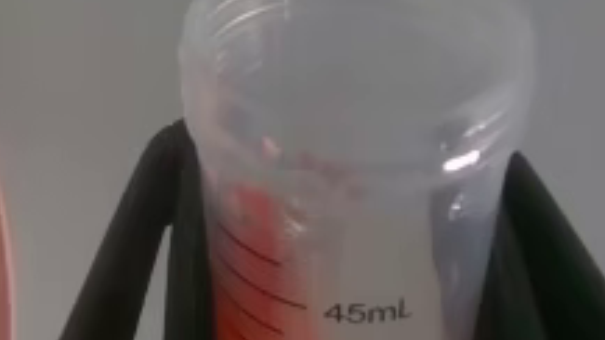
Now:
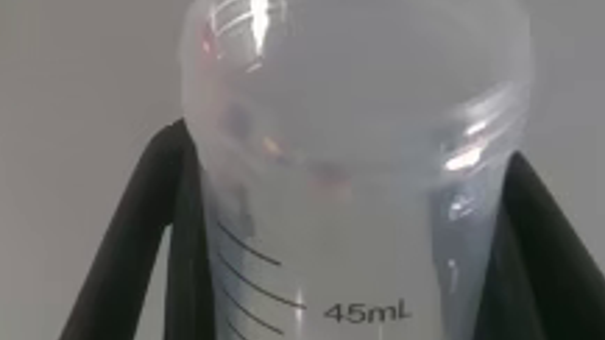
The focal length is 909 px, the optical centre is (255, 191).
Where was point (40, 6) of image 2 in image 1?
[137, 19]
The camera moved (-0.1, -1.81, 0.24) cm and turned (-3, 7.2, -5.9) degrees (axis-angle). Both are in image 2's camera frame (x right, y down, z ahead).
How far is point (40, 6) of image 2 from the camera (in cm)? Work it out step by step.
In image 1: (137, 19)
Lens distortion: small
Without the rotation = (137, 19) rotated by (3, -7.2, 5.9) degrees = (38, -53)
Shift in y = -53 − 6 = -59 px
Pixels from centre = -53 − 191 = -244 px
Depth = (focal length × move down − pixels from centre × move ahead) / shift = (909 × (-1.81) − (-244) × 0.24) / (-59) = (-1645.29 − (-58.56)) / (-59) = -1586.73 / (-59) = 26.9 cm
